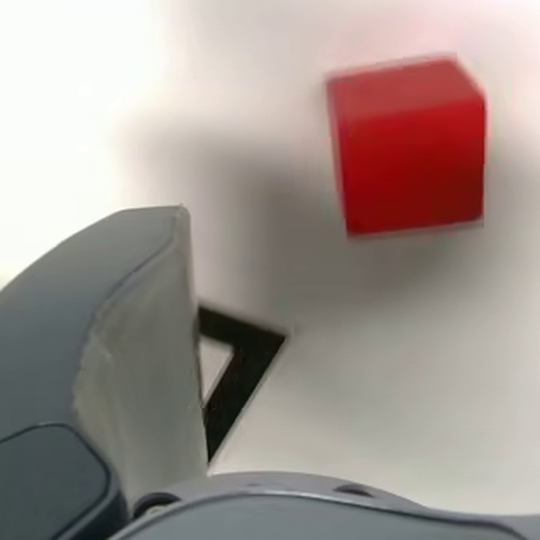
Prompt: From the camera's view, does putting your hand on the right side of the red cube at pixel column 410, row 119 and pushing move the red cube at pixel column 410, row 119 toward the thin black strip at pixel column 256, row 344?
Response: yes

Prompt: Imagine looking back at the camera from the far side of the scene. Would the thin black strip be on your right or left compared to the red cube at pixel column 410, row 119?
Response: right

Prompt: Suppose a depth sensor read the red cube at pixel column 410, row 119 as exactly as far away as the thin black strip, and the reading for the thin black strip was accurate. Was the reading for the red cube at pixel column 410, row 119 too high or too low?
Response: too high

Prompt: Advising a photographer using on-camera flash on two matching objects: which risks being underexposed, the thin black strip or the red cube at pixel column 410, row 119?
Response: the thin black strip

